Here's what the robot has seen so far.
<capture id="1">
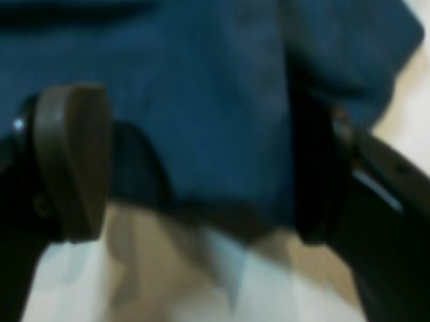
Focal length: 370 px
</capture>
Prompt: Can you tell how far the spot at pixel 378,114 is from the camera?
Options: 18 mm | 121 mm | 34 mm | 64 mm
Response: 121 mm

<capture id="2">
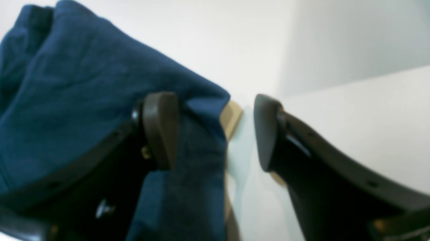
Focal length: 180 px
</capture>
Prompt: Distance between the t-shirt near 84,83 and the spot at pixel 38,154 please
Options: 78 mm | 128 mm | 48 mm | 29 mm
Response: 48 mm

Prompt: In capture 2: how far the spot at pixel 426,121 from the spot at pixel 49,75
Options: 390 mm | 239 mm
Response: 239 mm

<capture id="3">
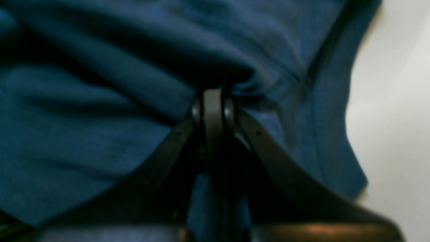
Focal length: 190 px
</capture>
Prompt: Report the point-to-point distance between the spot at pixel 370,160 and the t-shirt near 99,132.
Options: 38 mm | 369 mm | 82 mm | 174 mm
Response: 174 mm

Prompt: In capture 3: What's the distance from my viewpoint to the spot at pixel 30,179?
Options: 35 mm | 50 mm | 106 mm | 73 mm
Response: 106 mm

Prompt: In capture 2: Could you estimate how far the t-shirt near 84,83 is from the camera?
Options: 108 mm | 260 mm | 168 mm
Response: 108 mm

